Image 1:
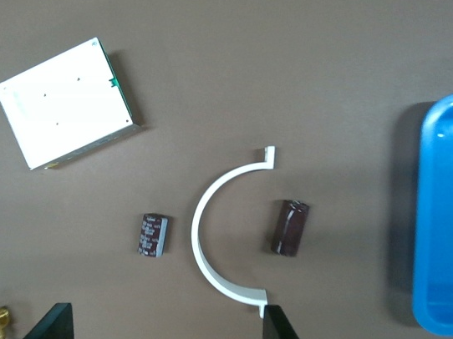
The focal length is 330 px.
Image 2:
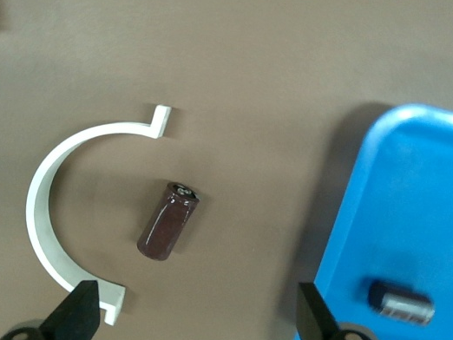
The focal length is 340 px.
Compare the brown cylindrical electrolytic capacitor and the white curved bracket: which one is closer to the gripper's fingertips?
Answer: the brown cylindrical electrolytic capacitor
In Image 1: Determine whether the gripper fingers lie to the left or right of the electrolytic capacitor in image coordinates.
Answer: right
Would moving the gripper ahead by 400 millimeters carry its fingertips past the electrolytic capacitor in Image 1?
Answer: yes
